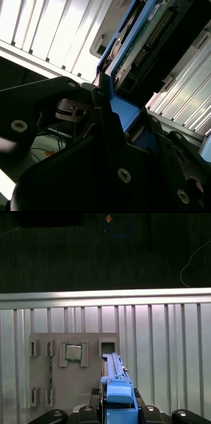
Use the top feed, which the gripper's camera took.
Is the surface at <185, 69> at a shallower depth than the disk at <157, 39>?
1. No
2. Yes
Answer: 1
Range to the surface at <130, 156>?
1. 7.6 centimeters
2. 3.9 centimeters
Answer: 1
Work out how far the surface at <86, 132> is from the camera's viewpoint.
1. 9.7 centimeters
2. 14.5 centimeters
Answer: 1
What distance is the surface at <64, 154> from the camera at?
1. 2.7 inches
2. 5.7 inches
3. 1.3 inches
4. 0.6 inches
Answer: 1
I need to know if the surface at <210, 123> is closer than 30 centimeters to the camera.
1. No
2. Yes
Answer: 1
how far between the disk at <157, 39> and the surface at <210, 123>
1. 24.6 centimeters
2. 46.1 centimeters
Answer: 2
